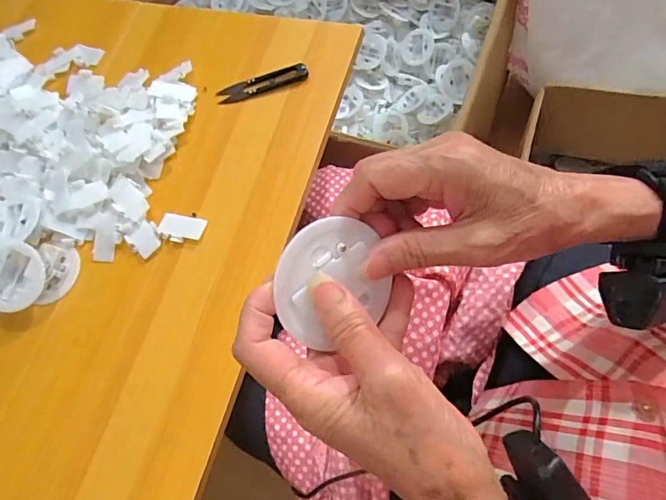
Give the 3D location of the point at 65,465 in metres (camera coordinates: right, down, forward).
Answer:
(-0.229, 0.184, 0.392)

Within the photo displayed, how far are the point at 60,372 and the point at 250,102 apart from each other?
1.074 ft

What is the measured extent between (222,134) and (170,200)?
0.089 metres

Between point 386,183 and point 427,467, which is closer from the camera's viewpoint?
point 427,467

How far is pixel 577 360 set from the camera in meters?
0.317

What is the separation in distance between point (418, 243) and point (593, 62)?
0.747 metres

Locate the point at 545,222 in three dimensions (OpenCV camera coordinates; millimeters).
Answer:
(100, -13, 216)

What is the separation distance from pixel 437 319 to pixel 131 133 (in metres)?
0.361

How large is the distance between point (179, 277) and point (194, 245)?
0.112 ft

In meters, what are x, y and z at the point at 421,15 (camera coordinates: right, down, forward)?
(0.178, -0.468, 0.917)

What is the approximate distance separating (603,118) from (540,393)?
0.542 m

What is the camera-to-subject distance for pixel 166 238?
1.489 ft

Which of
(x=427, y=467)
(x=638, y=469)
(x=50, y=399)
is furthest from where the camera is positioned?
(x=50, y=399)

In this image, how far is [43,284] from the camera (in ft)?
1.474

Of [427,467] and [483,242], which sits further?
[483,242]

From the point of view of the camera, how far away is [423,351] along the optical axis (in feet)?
1.172

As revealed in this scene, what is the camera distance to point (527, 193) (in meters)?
0.214

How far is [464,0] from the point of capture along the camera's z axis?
0.879 meters

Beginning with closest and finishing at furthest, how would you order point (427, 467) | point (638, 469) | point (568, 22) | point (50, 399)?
point (427, 467) < point (638, 469) < point (50, 399) < point (568, 22)

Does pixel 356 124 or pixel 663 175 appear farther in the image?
pixel 356 124

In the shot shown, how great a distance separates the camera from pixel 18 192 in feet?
1.610

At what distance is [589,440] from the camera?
0.892 feet

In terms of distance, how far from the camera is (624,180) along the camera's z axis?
23.8 cm
